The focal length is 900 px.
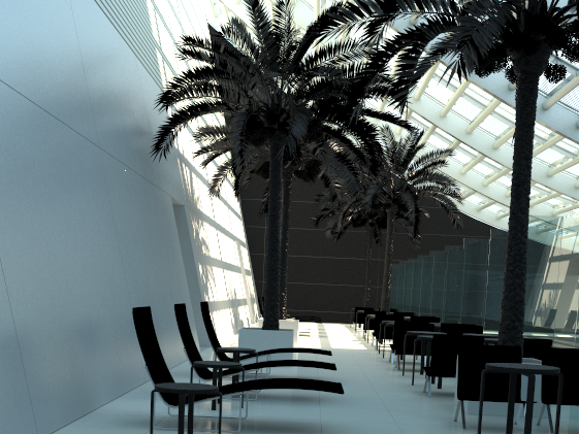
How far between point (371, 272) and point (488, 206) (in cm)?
611

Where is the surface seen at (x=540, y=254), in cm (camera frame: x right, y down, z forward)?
(372, 55, 1348)

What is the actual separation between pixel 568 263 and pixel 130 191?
6735 mm

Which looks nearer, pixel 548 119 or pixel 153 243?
pixel 153 243

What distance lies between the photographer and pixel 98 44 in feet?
47.2

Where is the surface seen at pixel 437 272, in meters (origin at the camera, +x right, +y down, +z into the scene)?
(4.04, 1.52, 24.80)

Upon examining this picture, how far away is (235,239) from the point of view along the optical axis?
34.9 metres

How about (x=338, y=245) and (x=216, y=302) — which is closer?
(x=216, y=302)

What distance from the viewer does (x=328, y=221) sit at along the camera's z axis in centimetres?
4174

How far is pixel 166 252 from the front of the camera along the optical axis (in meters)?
16.9

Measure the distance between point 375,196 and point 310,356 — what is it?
11607 mm

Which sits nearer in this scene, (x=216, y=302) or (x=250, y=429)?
(x=250, y=429)

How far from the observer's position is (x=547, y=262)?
13.5m

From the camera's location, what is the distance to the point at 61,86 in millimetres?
11338

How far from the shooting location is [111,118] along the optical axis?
14.2m

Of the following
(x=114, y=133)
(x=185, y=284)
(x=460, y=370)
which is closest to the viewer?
(x=460, y=370)

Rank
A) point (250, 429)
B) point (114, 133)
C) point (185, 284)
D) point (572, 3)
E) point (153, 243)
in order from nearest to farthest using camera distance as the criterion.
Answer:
point (250, 429), point (572, 3), point (114, 133), point (153, 243), point (185, 284)

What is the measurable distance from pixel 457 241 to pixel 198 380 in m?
29.9

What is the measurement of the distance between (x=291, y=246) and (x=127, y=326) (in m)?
29.7

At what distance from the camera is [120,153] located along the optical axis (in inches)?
563

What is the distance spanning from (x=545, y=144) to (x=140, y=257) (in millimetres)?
15276

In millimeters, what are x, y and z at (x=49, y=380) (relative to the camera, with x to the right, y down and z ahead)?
(-2219, 1495, 8191)

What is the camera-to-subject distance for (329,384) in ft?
29.7
